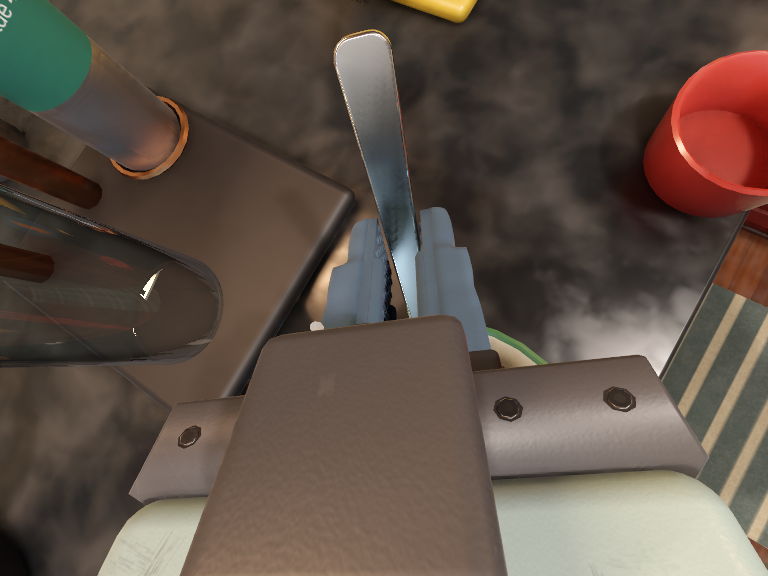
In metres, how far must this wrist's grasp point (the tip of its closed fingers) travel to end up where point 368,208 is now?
0.138

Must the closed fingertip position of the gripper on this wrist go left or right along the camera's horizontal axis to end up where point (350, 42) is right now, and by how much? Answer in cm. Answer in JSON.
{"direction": "left", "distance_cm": 1.8}

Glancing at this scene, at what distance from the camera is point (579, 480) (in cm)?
5.6

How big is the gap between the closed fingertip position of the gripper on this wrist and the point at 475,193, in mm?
140

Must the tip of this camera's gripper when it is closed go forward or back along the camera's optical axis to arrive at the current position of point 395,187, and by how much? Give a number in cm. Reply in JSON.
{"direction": "back", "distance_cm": 2.1}

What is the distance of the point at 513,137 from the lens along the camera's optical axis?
0.908 feet

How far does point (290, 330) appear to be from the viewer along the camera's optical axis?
0.282 meters

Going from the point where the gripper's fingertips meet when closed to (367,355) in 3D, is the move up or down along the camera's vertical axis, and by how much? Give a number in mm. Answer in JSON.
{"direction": "down", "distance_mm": 28}

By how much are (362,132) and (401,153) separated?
1.4 centimetres

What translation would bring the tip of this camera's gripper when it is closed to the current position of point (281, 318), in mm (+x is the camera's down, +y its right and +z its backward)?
(40, -81, -115)

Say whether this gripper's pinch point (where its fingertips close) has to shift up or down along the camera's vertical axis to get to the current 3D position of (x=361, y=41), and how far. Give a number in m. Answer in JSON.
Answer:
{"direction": "up", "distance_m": 0.051}

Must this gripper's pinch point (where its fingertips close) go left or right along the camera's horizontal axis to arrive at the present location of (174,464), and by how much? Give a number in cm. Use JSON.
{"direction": "left", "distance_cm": 4.8}

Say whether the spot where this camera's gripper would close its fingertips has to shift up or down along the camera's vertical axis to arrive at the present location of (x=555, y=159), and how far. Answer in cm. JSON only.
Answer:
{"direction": "up", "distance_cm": 7.1}

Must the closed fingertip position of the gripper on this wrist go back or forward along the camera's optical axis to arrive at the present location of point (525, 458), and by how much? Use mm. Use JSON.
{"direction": "back", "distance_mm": 98}

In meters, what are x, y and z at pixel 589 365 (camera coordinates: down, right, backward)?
(0.014, 0.037, -0.069)

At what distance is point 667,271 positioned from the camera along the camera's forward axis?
243mm

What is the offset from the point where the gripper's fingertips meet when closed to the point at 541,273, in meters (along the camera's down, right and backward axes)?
(0.009, 0.097, -0.099)

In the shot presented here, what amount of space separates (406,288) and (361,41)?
91 mm

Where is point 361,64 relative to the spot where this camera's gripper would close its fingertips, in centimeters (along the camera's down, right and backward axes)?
(-4.6, -1.5, 4.5)
